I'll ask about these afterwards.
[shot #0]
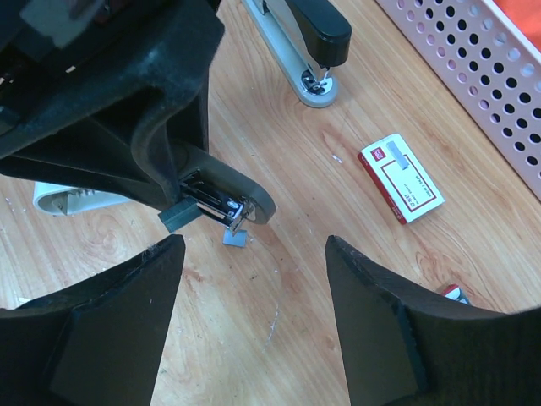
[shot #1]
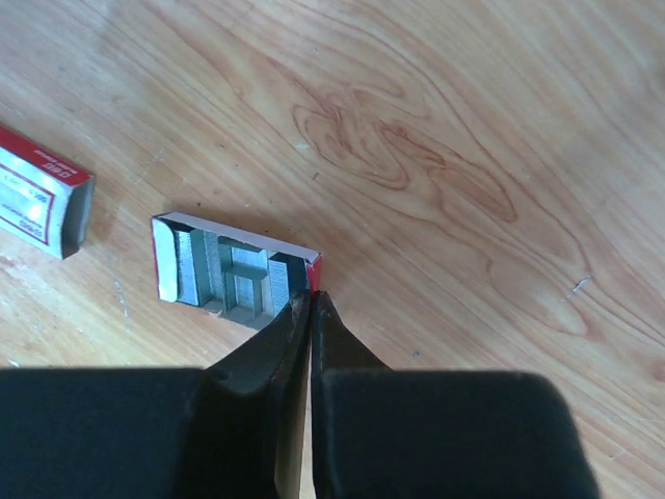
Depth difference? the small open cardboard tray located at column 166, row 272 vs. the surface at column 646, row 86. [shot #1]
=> by 2 inches
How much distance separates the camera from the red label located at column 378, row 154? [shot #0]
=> 10 inches or so.
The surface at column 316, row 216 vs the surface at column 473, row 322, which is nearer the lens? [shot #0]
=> The surface at column 473, row 322 is nearer the lens.
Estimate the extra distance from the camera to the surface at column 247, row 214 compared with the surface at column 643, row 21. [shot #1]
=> Around 2 inches, I think.
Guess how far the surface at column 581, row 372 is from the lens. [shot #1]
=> Roughly 6 inches.
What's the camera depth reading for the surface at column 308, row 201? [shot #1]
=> Estimated at 6 inches.
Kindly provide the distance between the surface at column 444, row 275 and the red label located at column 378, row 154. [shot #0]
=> Around 4 inches.
